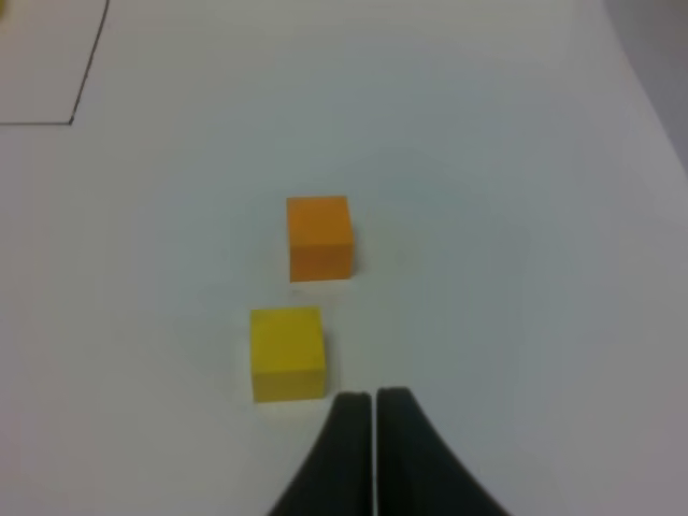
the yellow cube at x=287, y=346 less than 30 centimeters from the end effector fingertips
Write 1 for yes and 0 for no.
1
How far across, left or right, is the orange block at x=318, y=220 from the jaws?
1.1 centimeters to the left
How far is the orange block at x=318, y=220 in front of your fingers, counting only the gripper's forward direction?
29.7 centimeters
